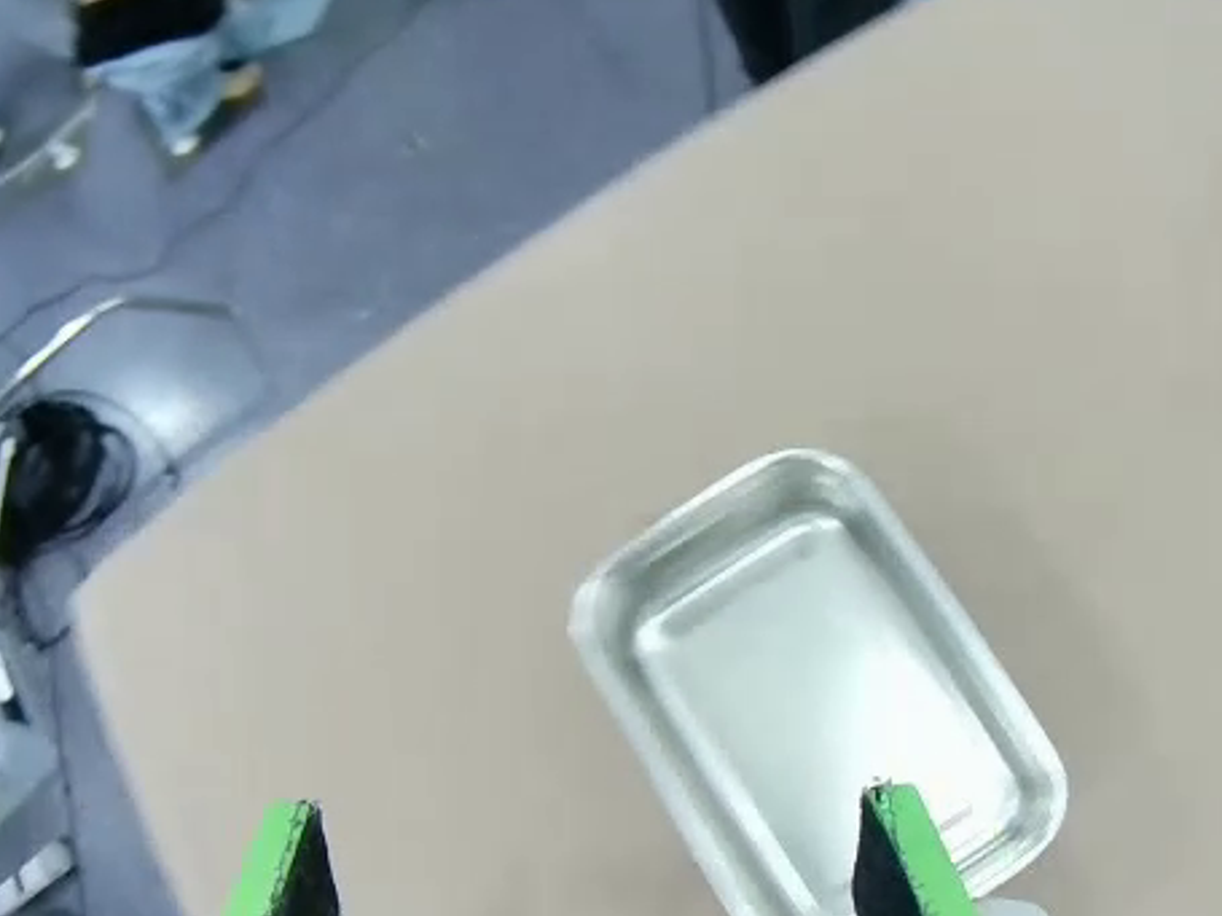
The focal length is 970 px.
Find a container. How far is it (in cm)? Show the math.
Position in the image: (785, 659)
Opposite edges: (667, 807), (965, 615)
Apparent size = sqrt((965 - 667)^2 + (807 - 615)^2) = 354 px
Actual size ≈ 14.2 cm
Distance from the camera = focal length * actual size / apparent size = 970 * 14.2 / 354 = 38.9 cm
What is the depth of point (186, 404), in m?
1.653
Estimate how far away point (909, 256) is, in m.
0.433
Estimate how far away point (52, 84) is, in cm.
204.6
